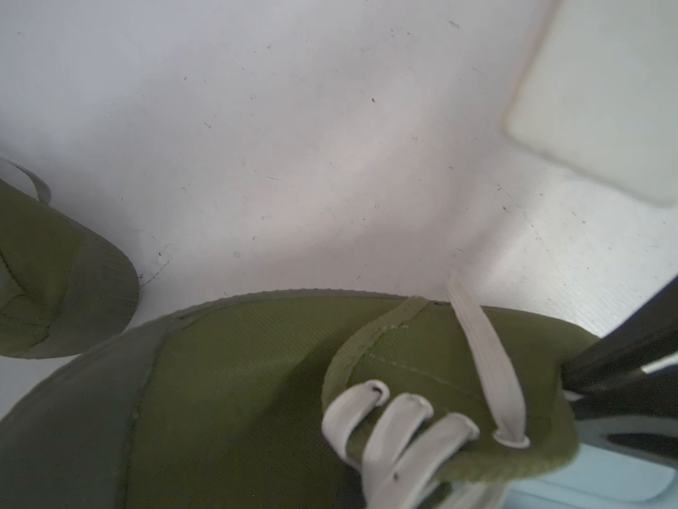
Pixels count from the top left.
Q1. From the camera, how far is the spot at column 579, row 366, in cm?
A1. 8.0 cm

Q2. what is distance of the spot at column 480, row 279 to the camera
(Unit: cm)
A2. 19.9 cm

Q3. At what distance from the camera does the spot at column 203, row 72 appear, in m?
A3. 0.230 m

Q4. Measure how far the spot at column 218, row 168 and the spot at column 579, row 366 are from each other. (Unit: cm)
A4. 21.6 cm

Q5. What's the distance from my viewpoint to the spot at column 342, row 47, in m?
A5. 0.232 m

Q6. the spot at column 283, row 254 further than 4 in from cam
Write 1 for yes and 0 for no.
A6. 1

